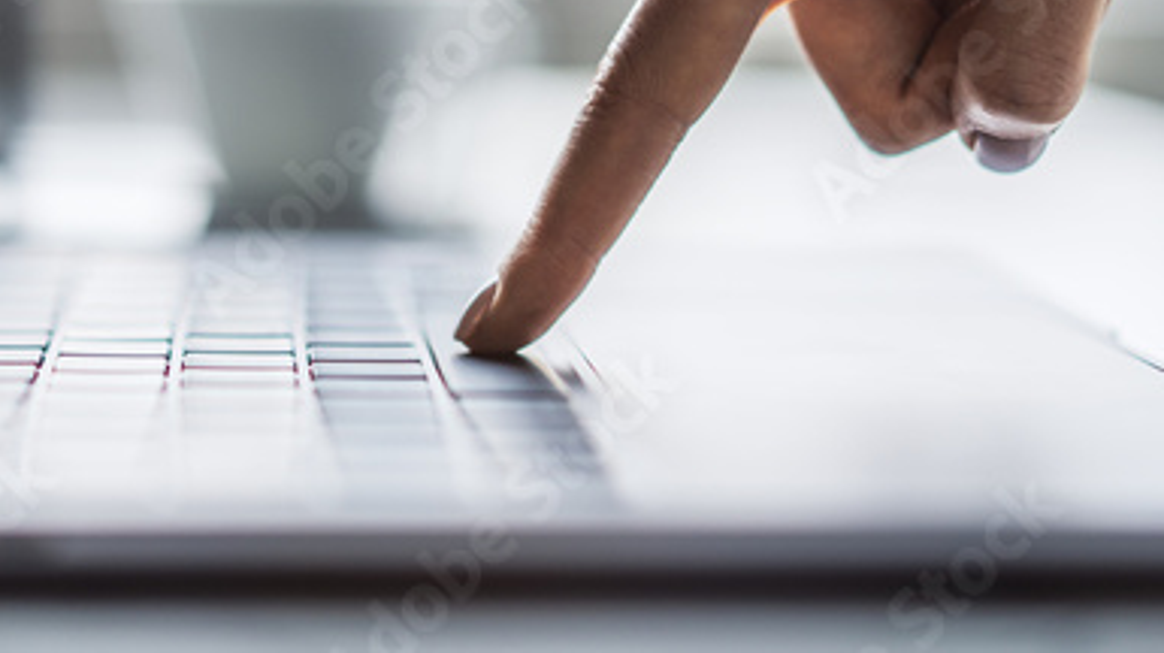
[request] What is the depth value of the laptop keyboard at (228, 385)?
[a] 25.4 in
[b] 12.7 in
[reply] b
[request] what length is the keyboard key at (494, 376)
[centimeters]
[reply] 1.9 cm.
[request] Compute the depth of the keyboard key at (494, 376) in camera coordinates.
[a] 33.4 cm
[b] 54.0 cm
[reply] a
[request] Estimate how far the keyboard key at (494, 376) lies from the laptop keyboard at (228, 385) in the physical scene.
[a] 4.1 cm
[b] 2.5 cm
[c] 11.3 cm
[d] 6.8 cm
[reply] a
